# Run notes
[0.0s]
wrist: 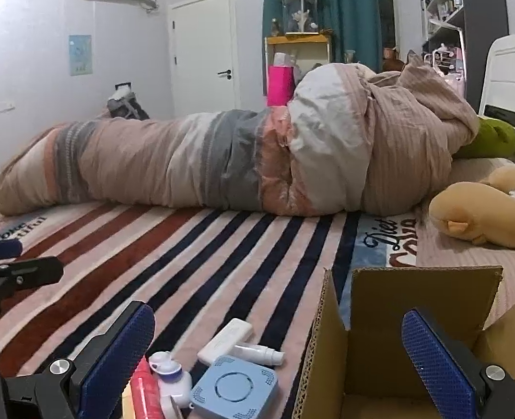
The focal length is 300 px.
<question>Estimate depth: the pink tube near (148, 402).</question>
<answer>about 25.1 cm</answer>
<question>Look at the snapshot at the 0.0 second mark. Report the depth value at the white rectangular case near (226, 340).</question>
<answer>about 35.5 cm</answer>
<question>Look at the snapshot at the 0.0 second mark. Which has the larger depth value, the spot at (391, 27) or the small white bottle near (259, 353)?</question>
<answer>the spot at (391, 27)</answer>
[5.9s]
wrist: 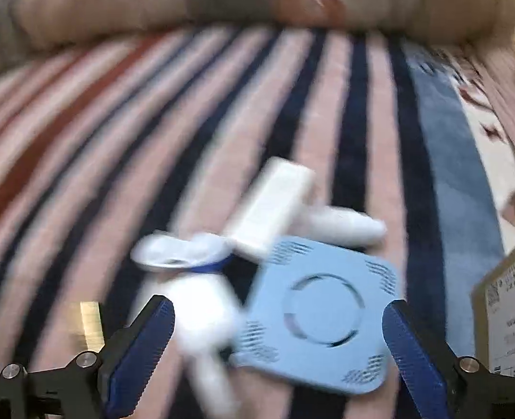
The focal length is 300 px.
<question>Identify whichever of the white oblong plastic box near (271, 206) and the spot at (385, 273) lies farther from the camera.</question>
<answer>the white oblong plastic box near (271, 206)</answer>
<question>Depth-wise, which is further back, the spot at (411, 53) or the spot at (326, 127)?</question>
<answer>the spot at (411, 53)</answer>
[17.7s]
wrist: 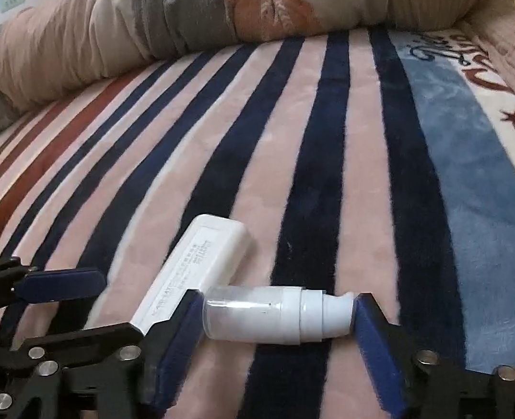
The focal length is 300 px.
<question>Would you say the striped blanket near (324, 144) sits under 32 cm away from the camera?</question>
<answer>yes</answer>
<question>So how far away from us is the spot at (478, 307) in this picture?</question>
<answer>about 10.4 cm</answer>
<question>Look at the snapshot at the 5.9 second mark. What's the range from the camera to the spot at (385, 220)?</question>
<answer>about 20.6 cm</answer>
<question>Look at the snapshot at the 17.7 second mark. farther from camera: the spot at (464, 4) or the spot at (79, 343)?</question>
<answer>the spot at (464, 4)</answer>
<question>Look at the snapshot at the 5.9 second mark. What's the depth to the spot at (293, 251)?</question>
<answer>about 16.6 cm</answer>
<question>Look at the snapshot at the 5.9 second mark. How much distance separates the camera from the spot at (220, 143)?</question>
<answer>about 26.6 cm</answer>
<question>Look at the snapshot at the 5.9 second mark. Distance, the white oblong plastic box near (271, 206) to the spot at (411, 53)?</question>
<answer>about 42.3 cm</answer>
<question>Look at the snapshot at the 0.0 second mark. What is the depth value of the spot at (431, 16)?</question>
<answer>about 176.7 cm</answer>
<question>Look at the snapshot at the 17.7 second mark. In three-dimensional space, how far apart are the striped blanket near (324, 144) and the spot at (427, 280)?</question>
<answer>about 12.1 cm</answer>
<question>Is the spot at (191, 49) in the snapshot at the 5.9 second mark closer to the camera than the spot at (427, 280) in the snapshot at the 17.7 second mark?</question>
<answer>no</answer>
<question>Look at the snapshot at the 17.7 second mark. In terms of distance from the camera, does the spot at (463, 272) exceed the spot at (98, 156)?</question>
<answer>no</answer>
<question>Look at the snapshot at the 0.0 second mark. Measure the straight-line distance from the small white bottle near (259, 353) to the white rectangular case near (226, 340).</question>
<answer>about 5.1 cm</answer>
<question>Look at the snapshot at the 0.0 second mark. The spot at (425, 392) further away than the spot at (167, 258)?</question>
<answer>no</answer>
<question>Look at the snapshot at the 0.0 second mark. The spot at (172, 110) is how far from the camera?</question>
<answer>about 351.8 cm</answer>
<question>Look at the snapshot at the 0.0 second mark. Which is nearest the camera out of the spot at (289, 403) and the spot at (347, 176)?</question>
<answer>the spot at (289, 403)</answer>
